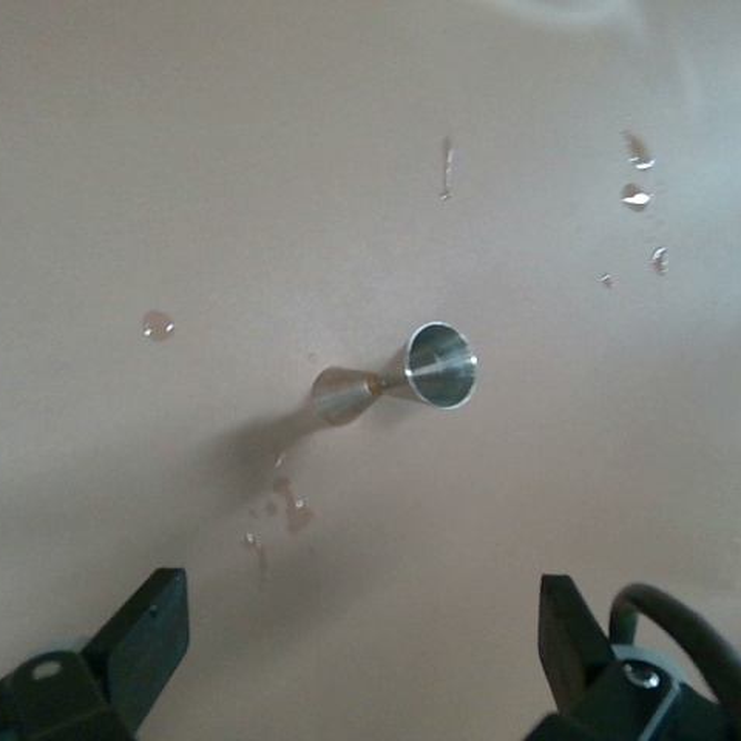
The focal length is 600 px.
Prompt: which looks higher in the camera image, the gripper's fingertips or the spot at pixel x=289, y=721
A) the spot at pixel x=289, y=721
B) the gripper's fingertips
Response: B

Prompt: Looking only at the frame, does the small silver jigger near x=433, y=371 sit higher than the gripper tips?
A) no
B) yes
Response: B

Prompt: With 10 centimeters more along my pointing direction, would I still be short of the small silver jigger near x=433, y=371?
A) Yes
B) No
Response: A

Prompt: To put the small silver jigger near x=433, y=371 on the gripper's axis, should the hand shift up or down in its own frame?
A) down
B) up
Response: B

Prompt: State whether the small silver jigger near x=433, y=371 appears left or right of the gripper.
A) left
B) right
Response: B

